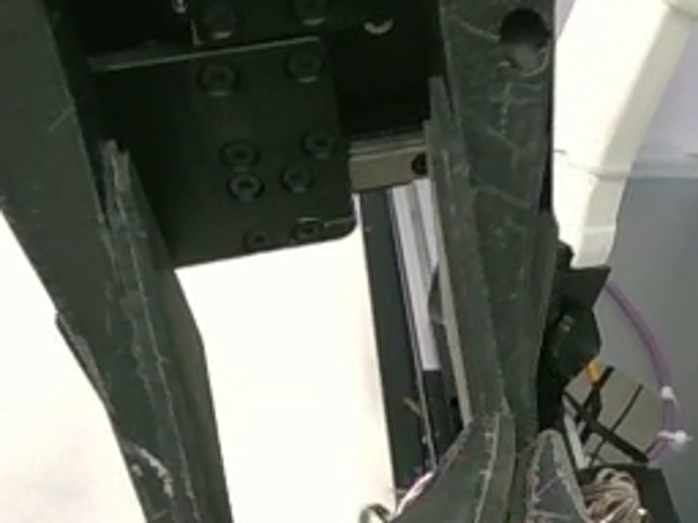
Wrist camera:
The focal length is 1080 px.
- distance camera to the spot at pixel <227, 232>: 0.192 metres
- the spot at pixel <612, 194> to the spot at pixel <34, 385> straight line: 0.353 metres
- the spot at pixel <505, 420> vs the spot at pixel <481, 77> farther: The spot at pixel <481, 77>
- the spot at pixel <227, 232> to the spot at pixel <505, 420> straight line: 0.070 metres
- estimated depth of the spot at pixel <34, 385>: 0.658 metres
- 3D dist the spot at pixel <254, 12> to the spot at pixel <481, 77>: 0.036 metres
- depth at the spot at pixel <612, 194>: 0.526 metres
